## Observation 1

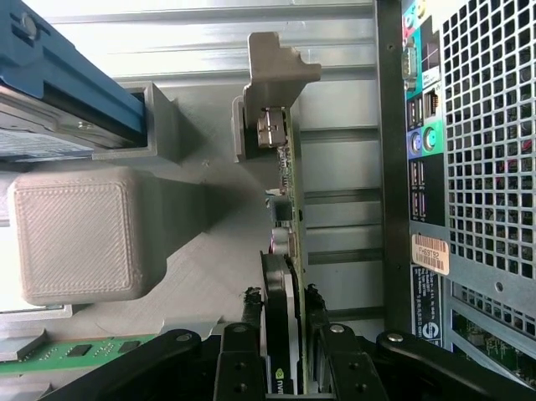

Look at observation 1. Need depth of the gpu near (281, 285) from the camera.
13.7 centimeters.
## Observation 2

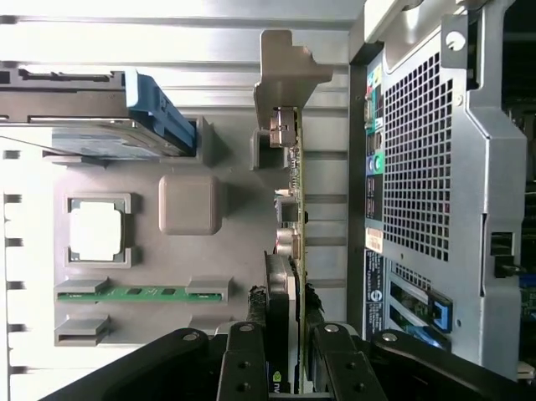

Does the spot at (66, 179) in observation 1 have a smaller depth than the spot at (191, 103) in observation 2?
Yes.
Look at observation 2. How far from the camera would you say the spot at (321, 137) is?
30.4 centimeters.
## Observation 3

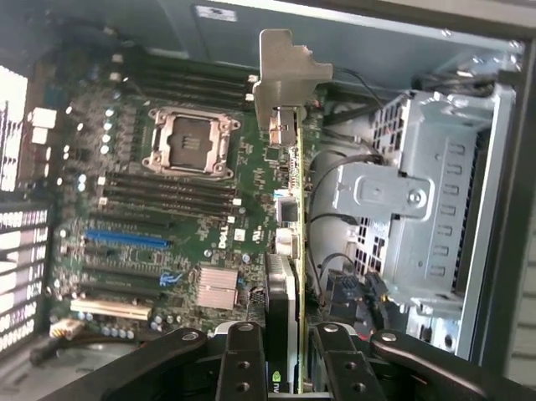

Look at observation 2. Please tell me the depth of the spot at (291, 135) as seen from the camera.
13.7 centimeters.
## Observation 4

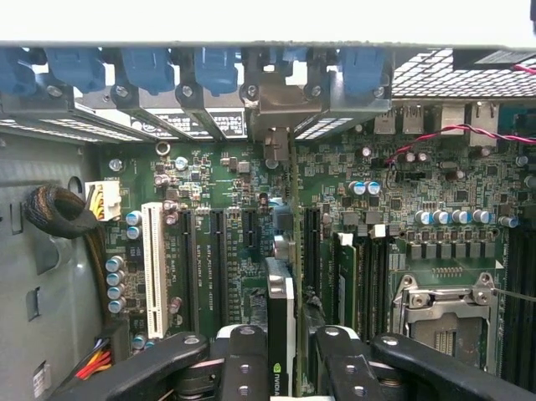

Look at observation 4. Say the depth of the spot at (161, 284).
21.0 centimeters.
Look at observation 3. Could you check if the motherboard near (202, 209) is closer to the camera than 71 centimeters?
Yes.
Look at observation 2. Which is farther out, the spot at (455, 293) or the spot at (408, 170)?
The spot at (408, 170).
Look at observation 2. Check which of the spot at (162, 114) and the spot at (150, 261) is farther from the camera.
The spot at (150, 261).
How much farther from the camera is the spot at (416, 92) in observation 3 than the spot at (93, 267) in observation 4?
9.3 centimeters.
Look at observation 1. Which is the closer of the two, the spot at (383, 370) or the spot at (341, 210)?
The spot at (383, 370).
